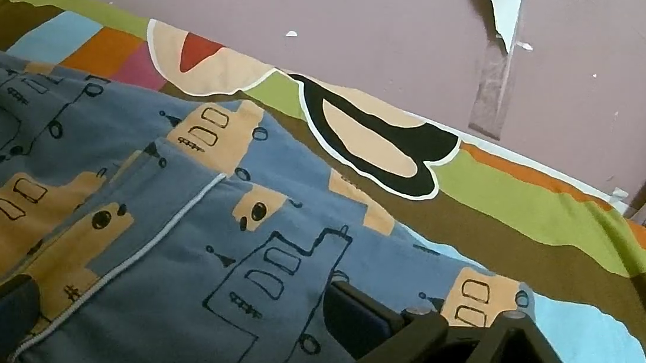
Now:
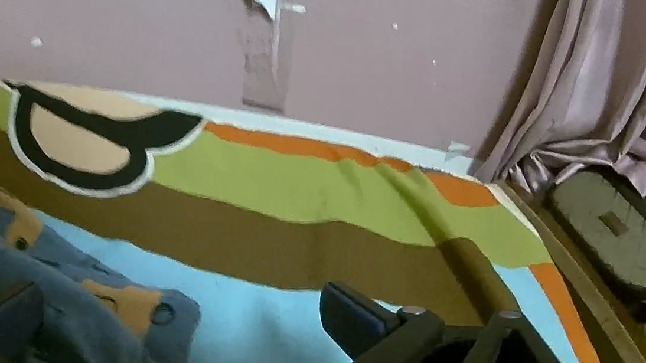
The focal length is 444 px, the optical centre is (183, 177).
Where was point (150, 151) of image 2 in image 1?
[426, 161]
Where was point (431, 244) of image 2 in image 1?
[627, 276]
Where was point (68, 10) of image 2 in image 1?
[329, 9]
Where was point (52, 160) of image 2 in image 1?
[356, 156]
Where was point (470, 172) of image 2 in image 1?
[623, 218]
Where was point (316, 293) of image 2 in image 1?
[571, 304]
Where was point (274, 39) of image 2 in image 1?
[505, 71]
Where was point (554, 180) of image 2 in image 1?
out of view
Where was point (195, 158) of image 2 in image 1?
[462, 174]
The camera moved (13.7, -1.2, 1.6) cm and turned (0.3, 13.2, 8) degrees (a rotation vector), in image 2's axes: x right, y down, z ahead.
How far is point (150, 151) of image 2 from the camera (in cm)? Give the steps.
In image 1: (426, 161)
Lens distortion: too large to triangulate
Depth ≈ 32.8 cm
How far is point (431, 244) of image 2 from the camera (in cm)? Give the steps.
In image 1: (627, 276)
Lens distortion: too large to triangulate
Depth ≈ 27.5 cm
